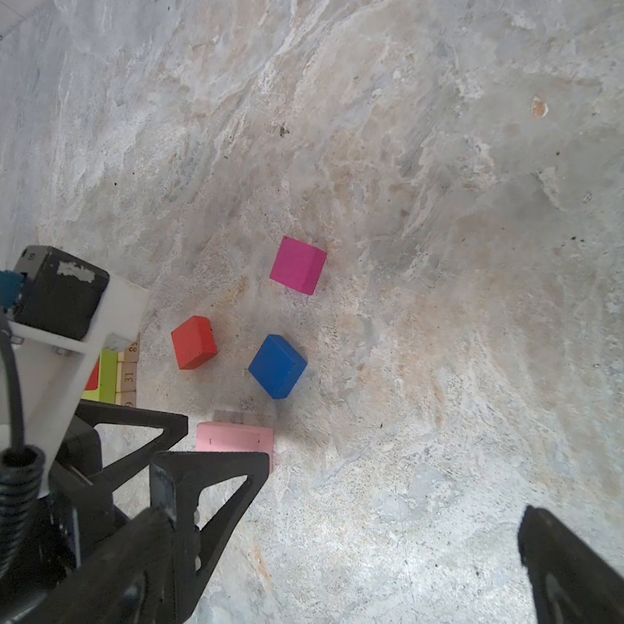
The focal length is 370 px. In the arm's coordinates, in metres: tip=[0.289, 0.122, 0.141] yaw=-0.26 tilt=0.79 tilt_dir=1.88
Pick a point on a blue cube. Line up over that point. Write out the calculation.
Blue cube: pixel (277, 366)
Where the gripper would land: (450, 453)
Error right in the image ≈ -0.107 m
Error up in the image ≈ 0.047 m
Image right, in the arm's axes = (cos(yaw), sin(yaw)) = (cos(-0.26), sin(-0.26)) = (0.966, -0.257)
Image up, in the arm's axes = (-sin(yaw), cos(yaw)) = (0.257, 0.966)
Move = error right * image right + error up * image up = -0.107 * (0.966, -0.257) + 0.047 * (0.257, 0.966) = (-0.091, 0.073) m
Goal = tip + move = (0.289, 0.122) + (-0.091, 0.073) = (0.198, 0.195) m
Length of the move = sqrt((-0.091)^2 + 0.073^2) = 0.117 m
Lined up before moving (within 0.02 m)? 0.117 >= 0.02, so no
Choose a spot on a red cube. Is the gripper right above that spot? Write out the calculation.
Red cube: pixel (192, 338)
Where the gripper would land: (450, 453)
Error right in the image ≈ -0.188 m
Error up in the image ≈ 0.070 m
Image right, in the arm's axes = (cos(yaw), sin(yaw)) = (cos(-0.26), sin(-0.26)) = (0.966, -0.257)
Image up, in the arm's axes = (-sin(yaw), cos(yaw)) = (0.257, 0.966)
Move = error right * image right + error up * image up = -0.188 * (0.966, -0.257) + 0.070 * (0.257, 0.966) = (-0.164, 0.116) m
Goal = tip + move = (0.289, 0.122) + (-0.164, 0.116) = (0.125, 0.238) m
Length of the move = sqrt((-0.164)^2 + 0.116^2) = 0.201 m
Lined up (within 0.02 m)? 0.201 >= 0.02, so no
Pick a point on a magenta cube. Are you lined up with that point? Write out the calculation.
Magenta cube: pixel (300, 259)
Where the gripper would land: (450, 453)
Error right in the image ≈ -0.088 m
Error up in the image ≈ 0.112 m
Image right, in the arm's axes = (cos(yaw), sin(yaw)) = (cos(-0.26), sin(-0.26)) = (0.966, -0.257)
Image up, in the arm's axes = (-sin(yaw), cos(yaw)) = (0.257, 0.966)
Move = error right * image right + error up * image up = -0.088 * (0.966, -0.257) + 0.112 * (0.257, 0.966) = (-0.056, 0.131) m
Goal = tip + move = (0.289, 0.122) + (-0.056, 0.131) = (0.233, 0.253) m
Length of the move = sqrt((-0.056)^2 + 0.131^2) = 0.142 m
Lined up (within 0.02 m)? 0.142 >= 0.02, so no
